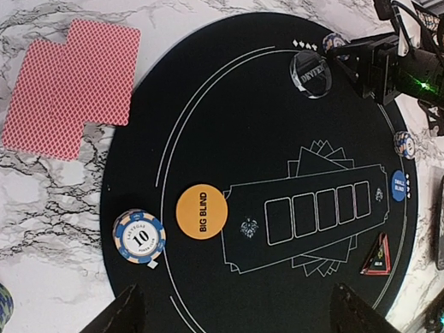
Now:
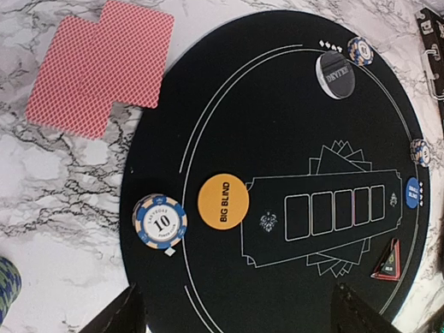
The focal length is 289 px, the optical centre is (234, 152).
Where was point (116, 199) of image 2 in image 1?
[96, 216]
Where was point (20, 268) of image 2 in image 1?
[11, 289]
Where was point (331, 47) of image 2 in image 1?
[305, 46]
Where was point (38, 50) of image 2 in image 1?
[9, 76]
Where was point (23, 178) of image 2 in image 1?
[5, 203]
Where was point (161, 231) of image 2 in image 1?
[140, 246]
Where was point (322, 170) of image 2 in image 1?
[302, 172]
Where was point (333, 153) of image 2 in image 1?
[312, 154]
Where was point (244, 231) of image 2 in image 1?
[225, 239]
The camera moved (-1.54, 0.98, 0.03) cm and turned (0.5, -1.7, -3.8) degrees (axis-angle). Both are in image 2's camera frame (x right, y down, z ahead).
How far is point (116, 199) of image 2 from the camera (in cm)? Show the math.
Same point in image 1: (96, 216)
Lens distortion: too large to triangulate
Depth by eye ≈ 21.5 cm
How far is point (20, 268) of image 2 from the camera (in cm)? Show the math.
Same point in image 1: (11, 289)
Lens distortion: too large to triangulate
Depth by eye ≈ 17.2 cm
